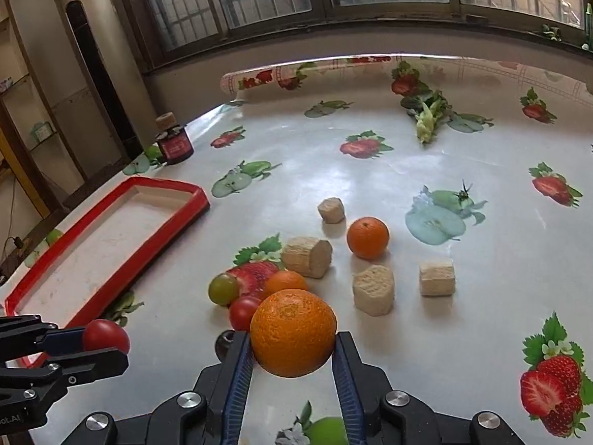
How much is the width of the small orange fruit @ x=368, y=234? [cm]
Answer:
~3.5 centimeters
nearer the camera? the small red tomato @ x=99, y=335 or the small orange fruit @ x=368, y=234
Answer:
the small red tomato
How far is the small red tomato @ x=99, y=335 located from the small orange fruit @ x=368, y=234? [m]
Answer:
~0.212 meters
